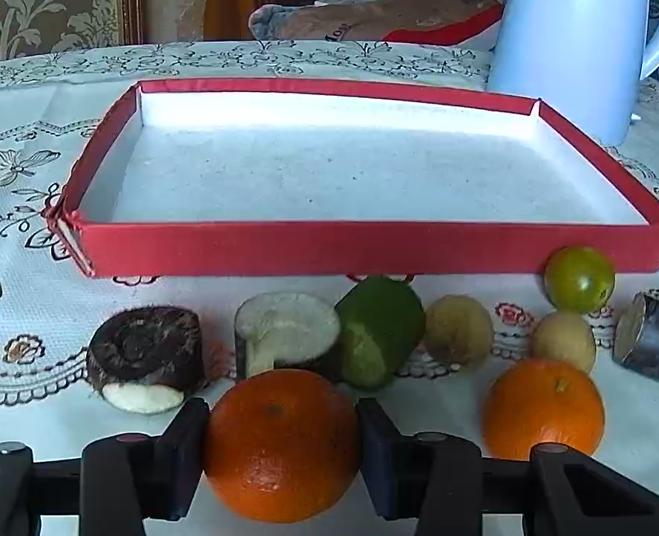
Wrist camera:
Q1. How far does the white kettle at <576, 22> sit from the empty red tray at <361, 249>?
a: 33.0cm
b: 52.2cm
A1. a: 33.0cm

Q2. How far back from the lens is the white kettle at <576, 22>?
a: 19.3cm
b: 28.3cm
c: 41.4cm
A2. c: 41.4cm

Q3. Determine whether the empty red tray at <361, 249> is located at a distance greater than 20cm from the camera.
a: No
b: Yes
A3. b: Yes

